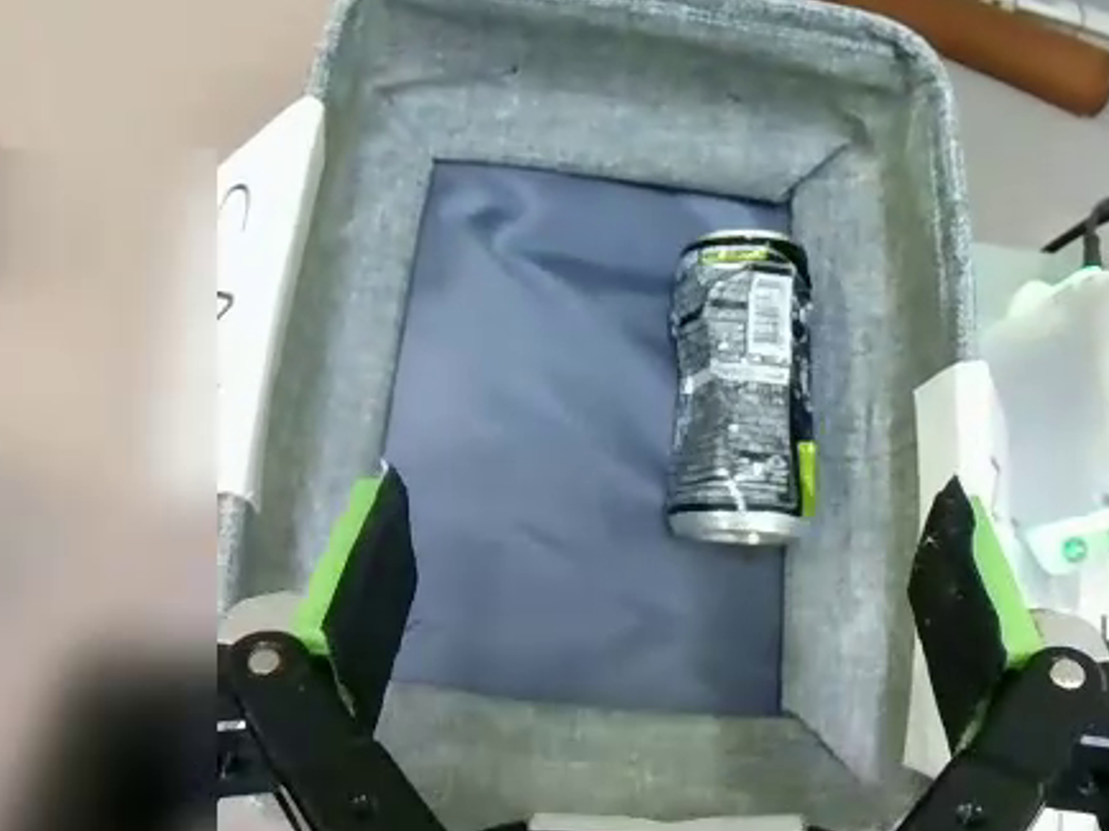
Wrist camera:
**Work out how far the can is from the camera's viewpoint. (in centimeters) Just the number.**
33.5

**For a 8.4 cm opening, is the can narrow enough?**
Yes

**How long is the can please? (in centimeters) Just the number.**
11.4

